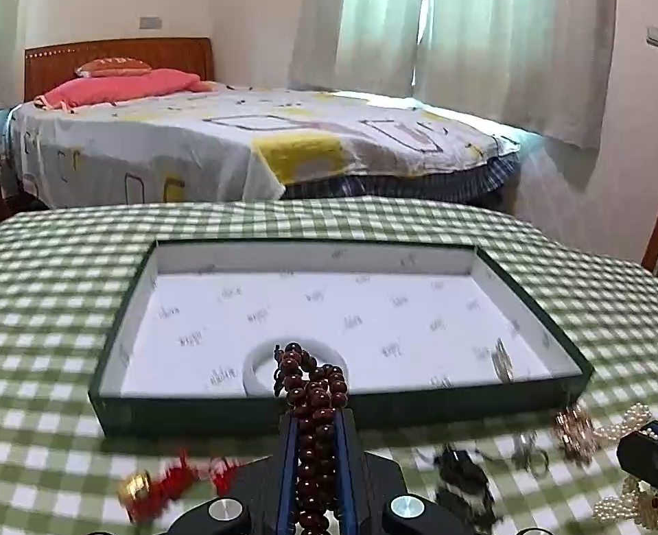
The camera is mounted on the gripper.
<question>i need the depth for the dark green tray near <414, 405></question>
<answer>Close to 9 in.</answer>
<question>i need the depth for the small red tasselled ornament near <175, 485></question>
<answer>Close to 7 in.</answer>
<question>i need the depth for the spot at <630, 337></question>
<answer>Close to 15 in.</answer>
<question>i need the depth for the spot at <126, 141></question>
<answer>Close to 35 in.</answer>
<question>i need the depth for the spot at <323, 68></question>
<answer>Close to 82 in.</answer>
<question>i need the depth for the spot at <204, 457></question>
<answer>Close to 8 in.</answer>
